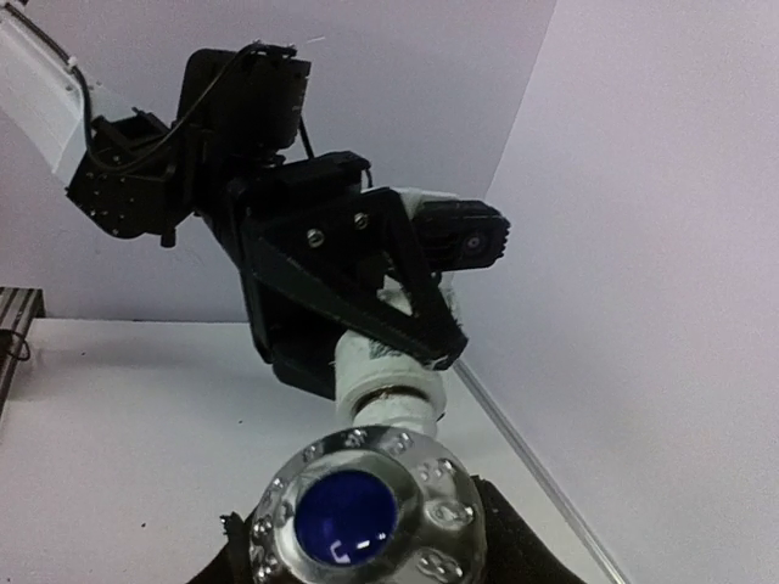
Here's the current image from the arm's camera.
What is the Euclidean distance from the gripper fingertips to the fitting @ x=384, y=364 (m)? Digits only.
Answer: 0.050
